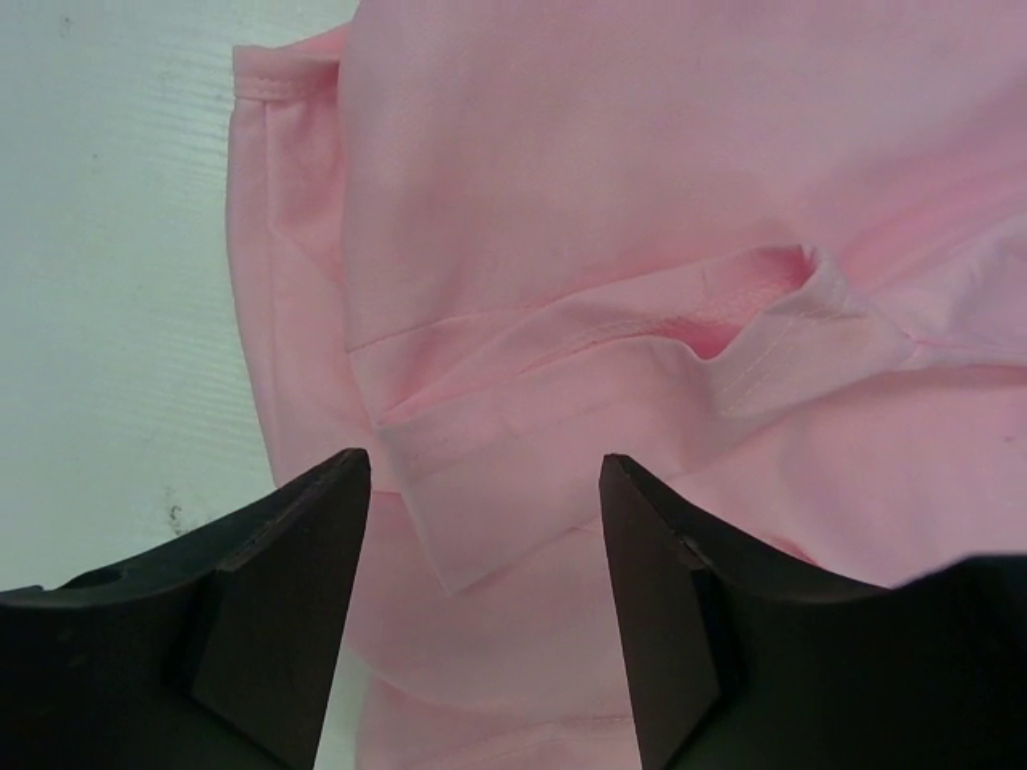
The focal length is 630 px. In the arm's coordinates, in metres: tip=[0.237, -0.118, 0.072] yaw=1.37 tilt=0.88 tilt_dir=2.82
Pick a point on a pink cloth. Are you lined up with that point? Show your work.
Pink cloth: at (519, 223)
Spot straight below the gripper: (466, 446)
Gap right in the picture ≈ 0.017 m
Gap up in the picture ≈ 0.072 m
Picture right, in the arm's axes = (cos(yaw), sin(yaw)) = (cos(1.37), sin(1.37)) = (0.199, 0.980)
Picture up, in the arm's axes = (-sin(yaw), cos(yaw)) = (-0.980, 0.199)
Move = gap right · picture right + gap up · picture up = 0.017 · (0.199, 0.980) + 0.072 · (-0.980, 0.199) = (-0.067, 0.031) m
New position = tip + move = (0.237, -0.118) + (-0.067, 0.031) = (0.170, -0.087) m
Length of the move = √((-0.067)² + 0.031²) = 0.074 m
Lined up (within 0.02 m)? 0.074 ≥ 0.02, so no
